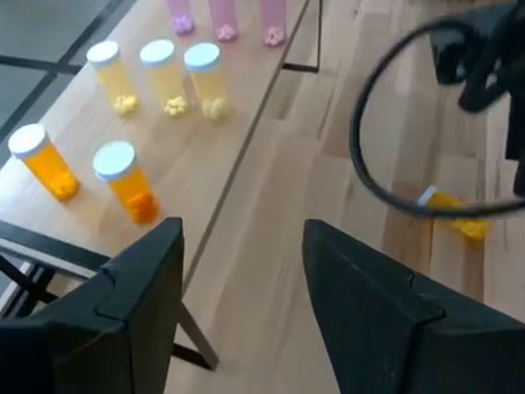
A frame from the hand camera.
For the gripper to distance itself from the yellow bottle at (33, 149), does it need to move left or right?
Right.
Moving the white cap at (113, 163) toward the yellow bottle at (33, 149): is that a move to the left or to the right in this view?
Left.
